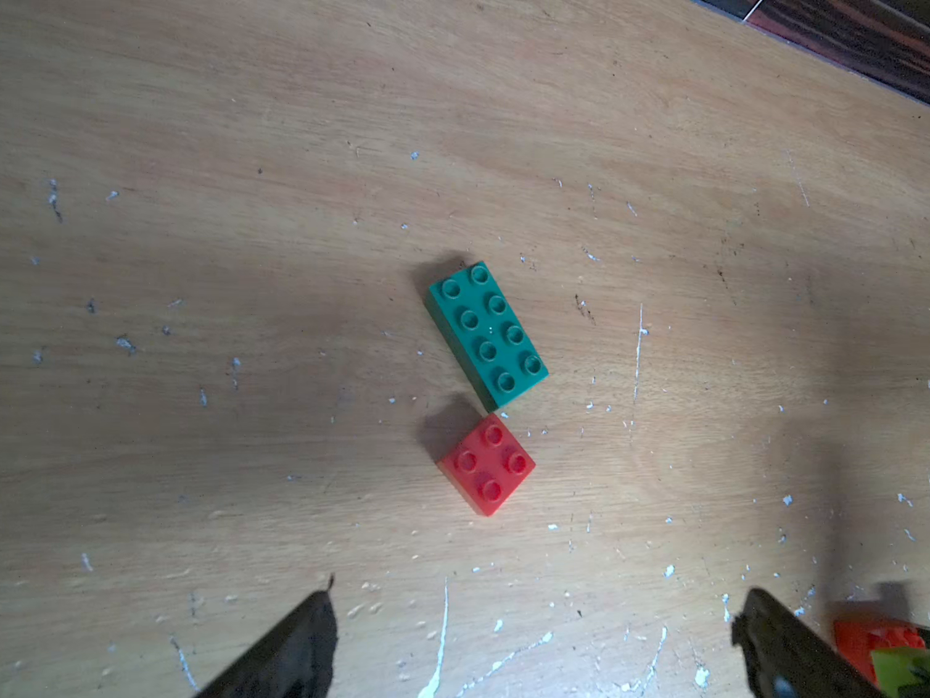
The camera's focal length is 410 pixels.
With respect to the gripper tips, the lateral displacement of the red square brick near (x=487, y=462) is two centimetres to the left.
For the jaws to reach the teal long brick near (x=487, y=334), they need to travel two centimetres to the left, one centimetre up and thirteen centimetres forward.
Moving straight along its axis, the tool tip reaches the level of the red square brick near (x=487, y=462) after nine centimetres.
